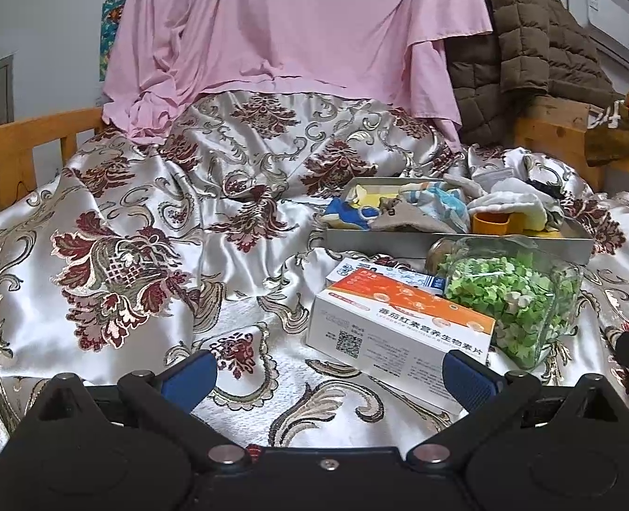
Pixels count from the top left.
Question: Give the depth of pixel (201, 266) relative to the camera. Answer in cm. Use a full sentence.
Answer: Pixel (201, 266) sits 35.8 centimeters from the camera.

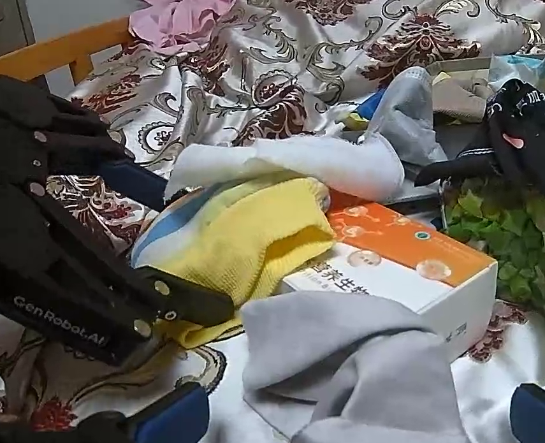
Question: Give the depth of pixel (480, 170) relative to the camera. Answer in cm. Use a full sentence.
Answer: Pixel (480, 170) sits 20.3 centimeters from the camera.

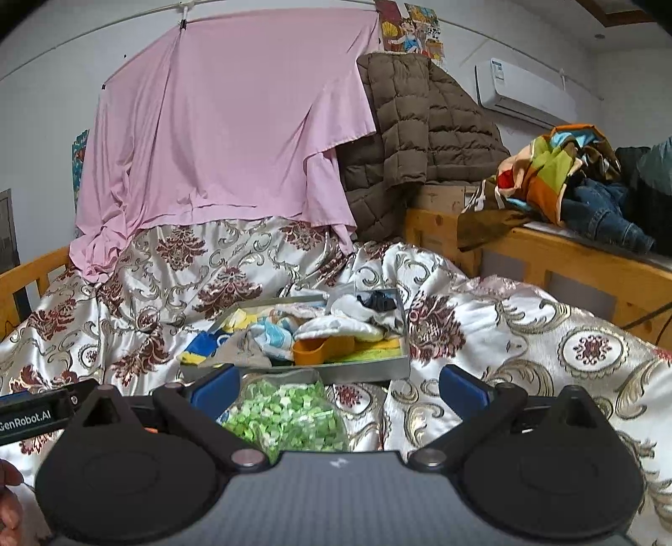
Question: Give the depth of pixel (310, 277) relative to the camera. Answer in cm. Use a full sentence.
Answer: Pixel (310, 277) sits 79.1 centimeters from the camera.

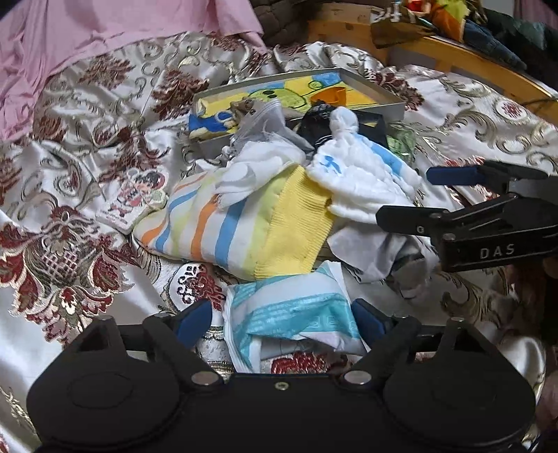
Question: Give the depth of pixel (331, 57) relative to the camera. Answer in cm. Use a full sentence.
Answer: Pixel (331, 57) sits 55.0 centimeters from the camera.

